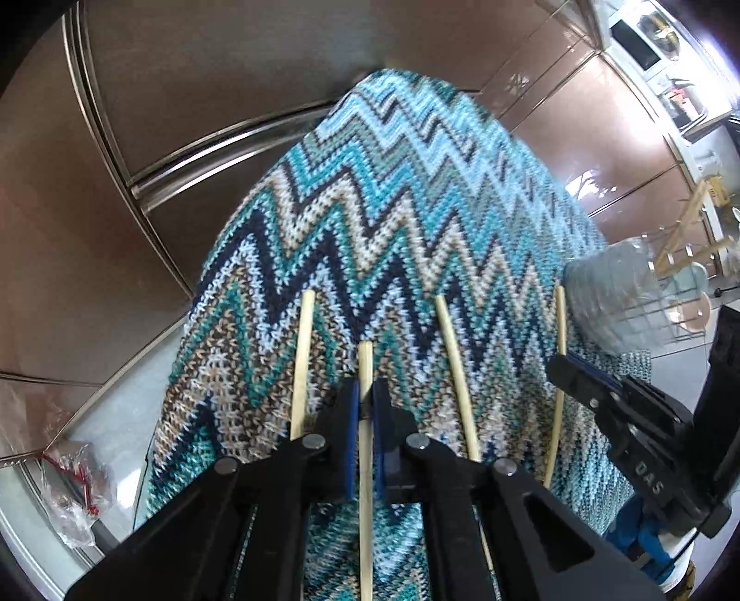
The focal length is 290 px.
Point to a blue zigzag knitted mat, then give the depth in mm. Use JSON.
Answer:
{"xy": [393, 222], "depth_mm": 159}

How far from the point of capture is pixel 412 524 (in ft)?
0.389

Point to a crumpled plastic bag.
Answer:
[74, 490]

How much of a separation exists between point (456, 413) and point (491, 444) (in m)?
0.037

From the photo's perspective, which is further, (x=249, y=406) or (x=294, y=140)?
(x=294, y=140)

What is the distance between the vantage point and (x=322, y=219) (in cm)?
14.3

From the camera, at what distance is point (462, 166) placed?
20.5 centimetres

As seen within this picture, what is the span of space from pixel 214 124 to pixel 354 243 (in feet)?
0.509

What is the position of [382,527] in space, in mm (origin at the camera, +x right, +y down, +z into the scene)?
(8, 110, 113)

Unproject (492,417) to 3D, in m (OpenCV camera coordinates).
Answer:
(0.077, 0.065, 0.153)

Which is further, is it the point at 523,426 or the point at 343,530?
the point at 523,426

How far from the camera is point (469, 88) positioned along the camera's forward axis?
356mm

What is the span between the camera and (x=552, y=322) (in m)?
0.198

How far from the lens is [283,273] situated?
127 mm

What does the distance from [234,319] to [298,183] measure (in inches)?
3.26

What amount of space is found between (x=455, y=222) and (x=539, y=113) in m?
1.008

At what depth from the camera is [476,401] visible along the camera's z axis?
0.151 meters

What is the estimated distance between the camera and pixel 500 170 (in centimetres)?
22.9

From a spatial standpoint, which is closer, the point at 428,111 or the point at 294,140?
the point at 428,111

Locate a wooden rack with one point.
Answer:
(680,229)
